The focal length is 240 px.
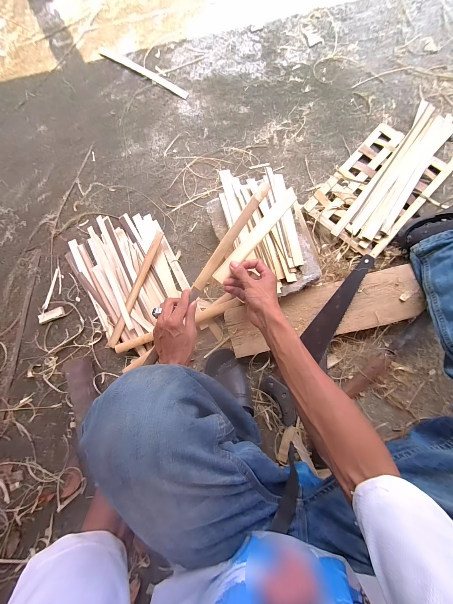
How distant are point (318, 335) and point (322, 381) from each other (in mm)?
248

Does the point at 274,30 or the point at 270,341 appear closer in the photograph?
the point at 270,341

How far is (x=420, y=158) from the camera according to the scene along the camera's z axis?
0.615 metres

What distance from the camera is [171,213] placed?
2.268 feet

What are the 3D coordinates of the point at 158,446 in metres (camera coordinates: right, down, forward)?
(-0.054, 0.115, 0.188)

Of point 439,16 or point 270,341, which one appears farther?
point 439,16

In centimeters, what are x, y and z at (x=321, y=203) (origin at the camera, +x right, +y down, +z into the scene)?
(25.3, -26.2, 63.1)

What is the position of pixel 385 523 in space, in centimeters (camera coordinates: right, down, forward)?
(15.2, 21.2, 22.8)

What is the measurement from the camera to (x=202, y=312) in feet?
2.068

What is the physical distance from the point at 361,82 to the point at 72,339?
3.610ft

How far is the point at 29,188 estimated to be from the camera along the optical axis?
0.730 meters

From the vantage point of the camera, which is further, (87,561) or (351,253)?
(351,253)

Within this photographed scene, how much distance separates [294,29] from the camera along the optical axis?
0.714m

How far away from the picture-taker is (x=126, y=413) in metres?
0.197

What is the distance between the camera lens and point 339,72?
687mm

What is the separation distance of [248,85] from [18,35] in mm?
783

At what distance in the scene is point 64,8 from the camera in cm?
78.8

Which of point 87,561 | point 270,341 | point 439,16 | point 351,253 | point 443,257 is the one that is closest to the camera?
point 87,561

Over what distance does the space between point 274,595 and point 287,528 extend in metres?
0.127

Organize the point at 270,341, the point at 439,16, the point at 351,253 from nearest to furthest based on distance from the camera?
1. the point at 270,341
2. the point at 351,253
3. the point at 439,16

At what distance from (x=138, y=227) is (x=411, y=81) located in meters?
0.874

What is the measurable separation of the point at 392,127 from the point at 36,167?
1.054 m

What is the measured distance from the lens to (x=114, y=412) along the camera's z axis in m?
0.201
